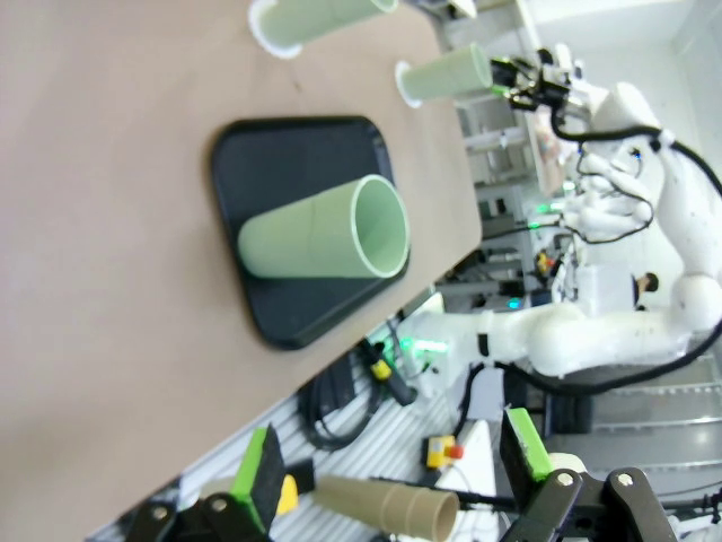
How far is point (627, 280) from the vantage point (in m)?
1.857

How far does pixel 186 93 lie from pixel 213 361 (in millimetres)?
273

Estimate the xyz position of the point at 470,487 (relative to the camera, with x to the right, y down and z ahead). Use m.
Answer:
(0.319, 0.609, 1.059)

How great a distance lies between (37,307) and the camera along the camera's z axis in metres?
0.246

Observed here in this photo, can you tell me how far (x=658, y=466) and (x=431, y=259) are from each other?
2785 millimetres

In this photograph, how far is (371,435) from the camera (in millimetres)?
829

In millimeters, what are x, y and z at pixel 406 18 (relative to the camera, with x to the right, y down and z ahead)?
(101, -574, 780)

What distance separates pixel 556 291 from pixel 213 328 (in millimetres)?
2099

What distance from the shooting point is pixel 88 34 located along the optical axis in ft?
0.880

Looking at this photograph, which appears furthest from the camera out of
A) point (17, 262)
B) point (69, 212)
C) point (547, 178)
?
point (547, 178)

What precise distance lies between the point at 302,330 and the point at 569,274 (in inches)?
89.78

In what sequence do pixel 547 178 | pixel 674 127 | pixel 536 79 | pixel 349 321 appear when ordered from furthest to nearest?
pixel 674 127, pixel 547 178, pixel 536 79, pixel 349 321

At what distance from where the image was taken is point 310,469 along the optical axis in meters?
0.655

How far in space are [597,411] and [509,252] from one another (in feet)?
5.952

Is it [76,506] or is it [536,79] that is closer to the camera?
[76,506]

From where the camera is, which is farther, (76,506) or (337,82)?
(337,82)

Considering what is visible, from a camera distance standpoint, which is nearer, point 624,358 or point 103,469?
point 103,469

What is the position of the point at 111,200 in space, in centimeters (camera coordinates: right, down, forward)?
(-21.5, -6.6, 30.3)

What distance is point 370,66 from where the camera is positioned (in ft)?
2.106

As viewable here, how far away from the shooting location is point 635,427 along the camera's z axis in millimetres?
2706

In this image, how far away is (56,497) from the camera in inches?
9.09

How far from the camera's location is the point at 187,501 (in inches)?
18.39

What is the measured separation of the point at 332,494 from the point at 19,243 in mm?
616
